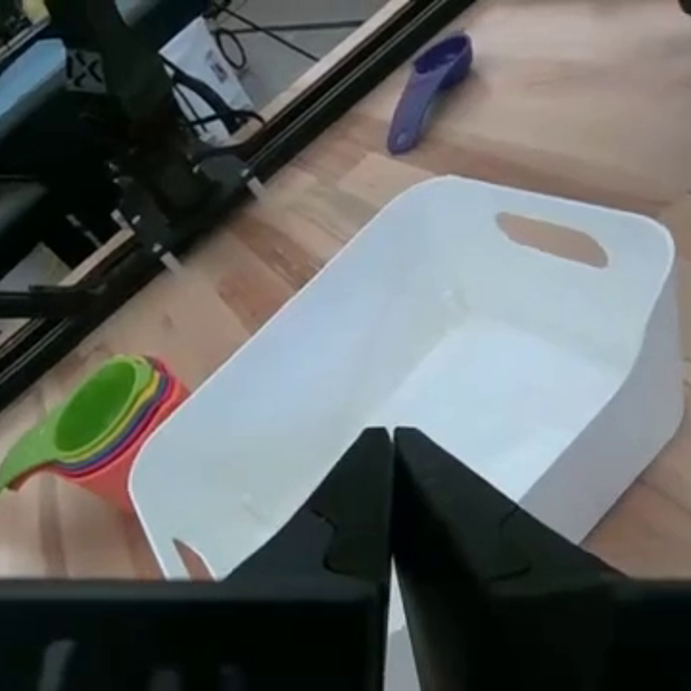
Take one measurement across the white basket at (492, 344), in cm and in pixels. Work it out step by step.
Real size ≈ 18.6 cm
Edges: (198, 391), (677, 342)
Size in the image = √((677 − 198)² + (391 − 342)²) = 481 px
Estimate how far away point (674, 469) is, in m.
0.23
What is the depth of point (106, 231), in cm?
90.5
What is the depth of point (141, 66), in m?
0.52
